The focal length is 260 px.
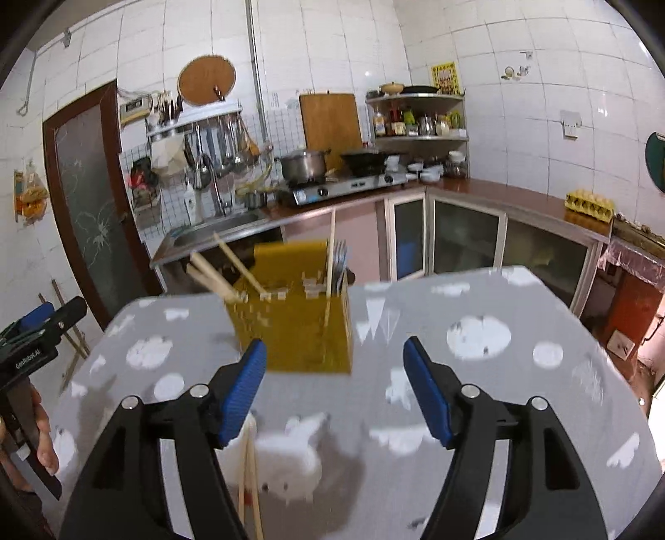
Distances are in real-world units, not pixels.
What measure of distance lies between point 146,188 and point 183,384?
4.259ft

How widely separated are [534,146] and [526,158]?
10.8cm

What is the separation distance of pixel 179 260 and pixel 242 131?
0.86 m

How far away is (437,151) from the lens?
1.78 meters

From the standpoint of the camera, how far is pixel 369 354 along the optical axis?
36.4 centimetres

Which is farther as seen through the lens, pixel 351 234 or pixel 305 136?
pixel 305 136

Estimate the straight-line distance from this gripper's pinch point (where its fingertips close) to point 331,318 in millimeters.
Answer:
169

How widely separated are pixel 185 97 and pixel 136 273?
1174 millimetres

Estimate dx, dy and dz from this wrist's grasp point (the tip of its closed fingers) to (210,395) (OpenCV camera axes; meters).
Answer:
(-0.042, 0.004, -0.059)

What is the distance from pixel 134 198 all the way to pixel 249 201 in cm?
72.2

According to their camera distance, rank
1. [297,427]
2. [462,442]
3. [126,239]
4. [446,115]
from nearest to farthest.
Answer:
[462,442]
[297,427]
[126,239]
[446,115]

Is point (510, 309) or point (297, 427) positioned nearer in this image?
point (297, 427)

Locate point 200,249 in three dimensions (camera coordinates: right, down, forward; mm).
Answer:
(-557, -97, 965)

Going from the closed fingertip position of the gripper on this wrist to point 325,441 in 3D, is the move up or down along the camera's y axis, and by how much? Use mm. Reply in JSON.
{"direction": "down", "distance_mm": 156}

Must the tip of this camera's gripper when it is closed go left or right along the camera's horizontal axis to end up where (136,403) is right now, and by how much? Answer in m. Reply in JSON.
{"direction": "left", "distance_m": 0.067}

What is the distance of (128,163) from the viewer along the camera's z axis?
1.07 meters

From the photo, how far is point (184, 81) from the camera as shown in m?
1.02

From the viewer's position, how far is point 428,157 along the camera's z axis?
187.1 centimetres

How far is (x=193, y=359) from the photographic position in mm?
383

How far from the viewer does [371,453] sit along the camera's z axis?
0.23 meters

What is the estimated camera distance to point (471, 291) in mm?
448

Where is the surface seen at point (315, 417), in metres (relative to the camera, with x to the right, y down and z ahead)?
(-0.023, 0.177, 0.278)

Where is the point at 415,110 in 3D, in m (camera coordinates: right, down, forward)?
(0.636, -1.261, 1.632)

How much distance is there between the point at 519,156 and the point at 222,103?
6.303 ft

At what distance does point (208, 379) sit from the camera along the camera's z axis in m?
0.34

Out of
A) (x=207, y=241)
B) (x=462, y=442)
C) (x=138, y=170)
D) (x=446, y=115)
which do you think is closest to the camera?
(x=462, y=442)

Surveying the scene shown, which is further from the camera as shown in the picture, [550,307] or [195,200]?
[195,200]
